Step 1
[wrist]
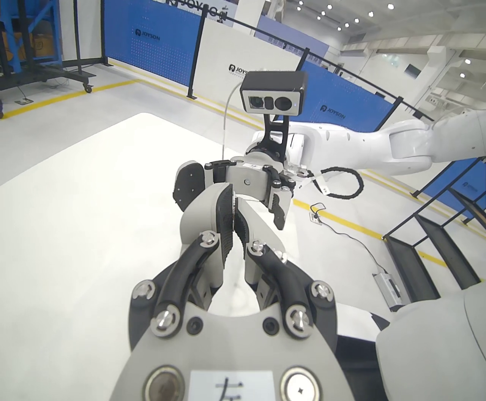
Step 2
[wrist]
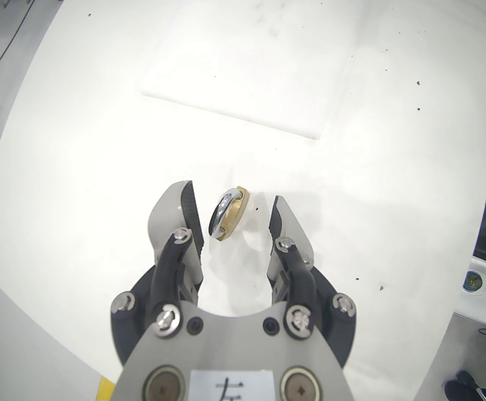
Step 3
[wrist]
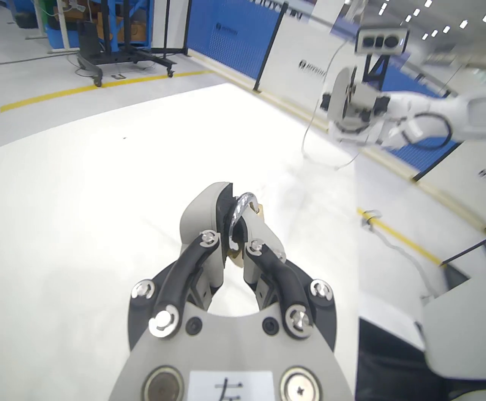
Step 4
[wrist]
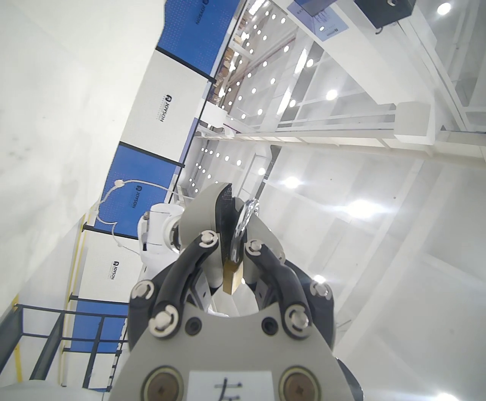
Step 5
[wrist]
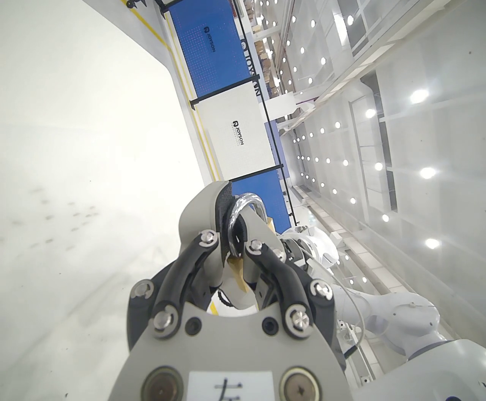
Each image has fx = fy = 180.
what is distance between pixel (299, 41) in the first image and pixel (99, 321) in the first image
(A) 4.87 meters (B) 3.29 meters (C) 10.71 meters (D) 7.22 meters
A
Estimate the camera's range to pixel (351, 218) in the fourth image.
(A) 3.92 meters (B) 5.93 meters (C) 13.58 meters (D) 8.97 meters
B
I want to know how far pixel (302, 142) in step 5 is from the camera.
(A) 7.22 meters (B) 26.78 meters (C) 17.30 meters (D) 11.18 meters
D
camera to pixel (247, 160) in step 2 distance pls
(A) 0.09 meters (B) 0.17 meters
B
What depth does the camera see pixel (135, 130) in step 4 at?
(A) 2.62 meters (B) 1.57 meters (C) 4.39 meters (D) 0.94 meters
A
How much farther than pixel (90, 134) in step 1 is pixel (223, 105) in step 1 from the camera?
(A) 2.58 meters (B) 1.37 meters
B
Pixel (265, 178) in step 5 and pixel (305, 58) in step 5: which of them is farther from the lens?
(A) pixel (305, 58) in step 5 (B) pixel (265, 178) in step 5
A
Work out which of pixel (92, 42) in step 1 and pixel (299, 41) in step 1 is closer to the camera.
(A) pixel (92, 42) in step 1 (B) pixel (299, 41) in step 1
A
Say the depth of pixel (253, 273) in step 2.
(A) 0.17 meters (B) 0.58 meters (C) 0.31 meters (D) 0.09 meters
A
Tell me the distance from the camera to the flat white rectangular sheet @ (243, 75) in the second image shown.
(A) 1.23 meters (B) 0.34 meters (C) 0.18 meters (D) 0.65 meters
C
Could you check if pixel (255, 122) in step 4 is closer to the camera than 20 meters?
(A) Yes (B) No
A
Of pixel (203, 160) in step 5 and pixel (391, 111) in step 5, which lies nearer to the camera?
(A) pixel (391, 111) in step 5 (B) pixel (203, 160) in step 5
B
